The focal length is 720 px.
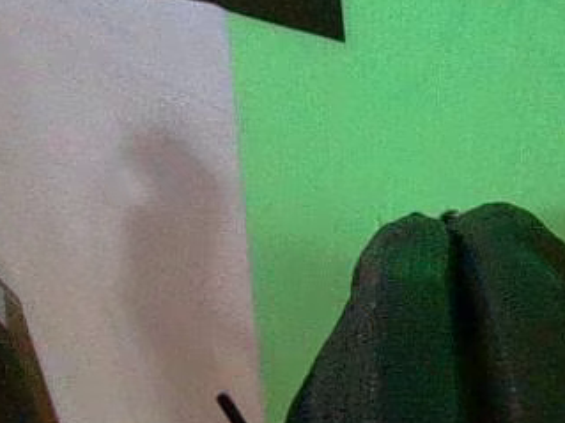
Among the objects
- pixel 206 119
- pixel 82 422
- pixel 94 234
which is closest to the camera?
pixel 206 119

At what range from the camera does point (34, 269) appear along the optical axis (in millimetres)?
503

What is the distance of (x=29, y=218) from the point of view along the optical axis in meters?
0.465

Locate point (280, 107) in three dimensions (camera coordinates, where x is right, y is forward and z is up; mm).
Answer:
(0, 209, 30)

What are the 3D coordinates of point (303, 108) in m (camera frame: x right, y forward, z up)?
(0.006, 0.199, 0.029)

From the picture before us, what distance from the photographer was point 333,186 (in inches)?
7.95

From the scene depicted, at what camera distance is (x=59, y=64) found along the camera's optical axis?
0.332 m

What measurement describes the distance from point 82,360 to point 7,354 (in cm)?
12.1

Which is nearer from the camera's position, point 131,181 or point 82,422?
point 131,181

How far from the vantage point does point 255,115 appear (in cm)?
22.1

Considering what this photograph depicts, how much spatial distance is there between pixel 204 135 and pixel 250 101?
3.7 centimetres

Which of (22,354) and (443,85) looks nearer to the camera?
(443,85)

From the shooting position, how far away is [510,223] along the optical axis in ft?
0.293

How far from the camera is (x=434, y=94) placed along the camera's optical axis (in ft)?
0.512

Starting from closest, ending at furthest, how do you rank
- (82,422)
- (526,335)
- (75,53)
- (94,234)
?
(526,335) → (75,53) → (94,234) → (82,422)

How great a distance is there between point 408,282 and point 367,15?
105 millimetres

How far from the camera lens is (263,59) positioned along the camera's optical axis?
20.7cm

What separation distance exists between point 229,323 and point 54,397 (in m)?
0.373

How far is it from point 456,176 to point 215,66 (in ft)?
0.327

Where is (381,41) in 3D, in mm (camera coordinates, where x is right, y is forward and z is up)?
(23, 164, 40)

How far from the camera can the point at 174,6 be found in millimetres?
235

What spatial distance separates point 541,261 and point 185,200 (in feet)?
0.712

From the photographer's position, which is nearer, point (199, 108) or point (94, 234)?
point (199, 108)
